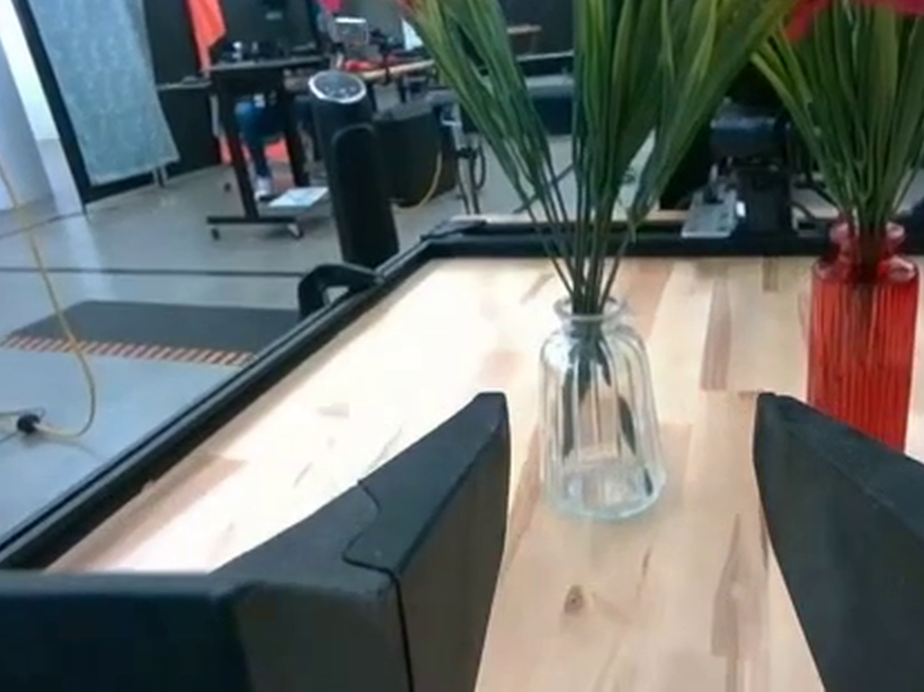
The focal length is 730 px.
Q1. Do I correct left or right to get aligned with the ribbed red vase at [862, 331]?
A1. right

Q2. how far in front of the tool tip is the ribbed red vase at [862, 331], along the approach
A2. 23.6 centimeters

